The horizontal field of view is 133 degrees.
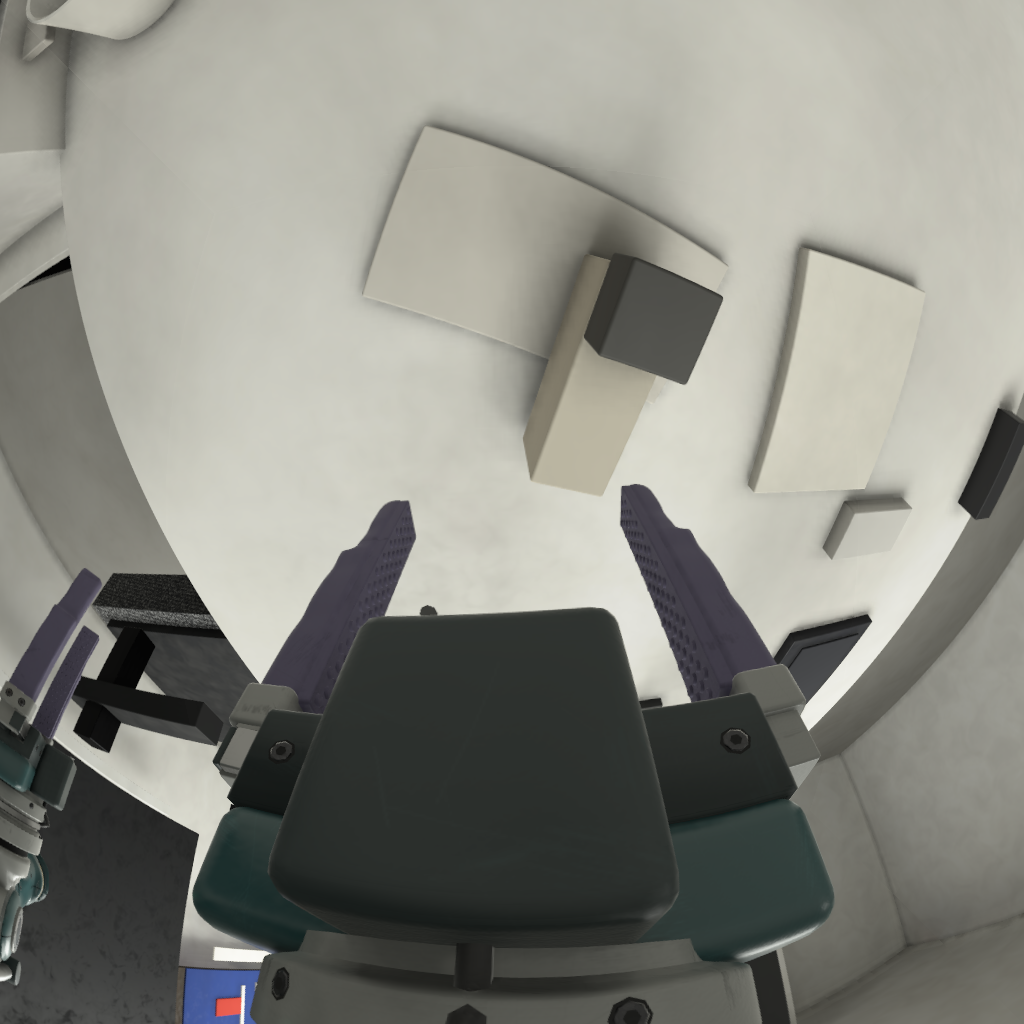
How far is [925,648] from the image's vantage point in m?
2.514

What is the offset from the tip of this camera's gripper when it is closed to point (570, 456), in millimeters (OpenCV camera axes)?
(34, -34, 95)

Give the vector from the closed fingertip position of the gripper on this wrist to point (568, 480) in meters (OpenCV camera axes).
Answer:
(0.034, -0.020, 0.105)

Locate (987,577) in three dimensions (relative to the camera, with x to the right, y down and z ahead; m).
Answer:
(3.865, 0.532, 2.042)

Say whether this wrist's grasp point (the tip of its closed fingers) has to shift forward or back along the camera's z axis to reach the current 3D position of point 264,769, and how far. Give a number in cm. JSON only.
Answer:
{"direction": "back", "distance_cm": 11.8}

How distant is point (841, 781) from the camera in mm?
3714

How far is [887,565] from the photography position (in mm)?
476

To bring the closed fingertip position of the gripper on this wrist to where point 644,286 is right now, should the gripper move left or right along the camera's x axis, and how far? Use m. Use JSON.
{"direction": "right", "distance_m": 0.057}

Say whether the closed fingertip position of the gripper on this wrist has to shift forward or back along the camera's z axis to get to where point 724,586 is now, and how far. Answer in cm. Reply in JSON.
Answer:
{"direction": "back", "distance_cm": 6.8}

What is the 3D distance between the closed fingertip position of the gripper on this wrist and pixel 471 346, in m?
0.168

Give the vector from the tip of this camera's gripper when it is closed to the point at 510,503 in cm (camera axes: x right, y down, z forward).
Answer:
(-0.3, -0.7, 20.1)

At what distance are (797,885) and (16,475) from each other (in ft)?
8.081

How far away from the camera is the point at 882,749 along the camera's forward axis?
10.845 ft

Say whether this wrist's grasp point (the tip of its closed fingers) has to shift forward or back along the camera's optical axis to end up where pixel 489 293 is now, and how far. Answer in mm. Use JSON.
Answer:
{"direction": "forward", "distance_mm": 88}

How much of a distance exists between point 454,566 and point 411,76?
398 millimetres

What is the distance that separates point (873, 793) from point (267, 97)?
21.558ft

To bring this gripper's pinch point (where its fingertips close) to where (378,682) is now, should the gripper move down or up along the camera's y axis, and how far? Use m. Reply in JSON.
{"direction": "down", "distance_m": 0.017}

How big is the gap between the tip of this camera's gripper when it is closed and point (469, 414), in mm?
170

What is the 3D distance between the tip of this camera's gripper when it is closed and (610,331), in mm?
94

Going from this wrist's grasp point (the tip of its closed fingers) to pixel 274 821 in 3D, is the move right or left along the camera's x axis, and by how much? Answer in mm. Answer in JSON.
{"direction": "left", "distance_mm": 33}
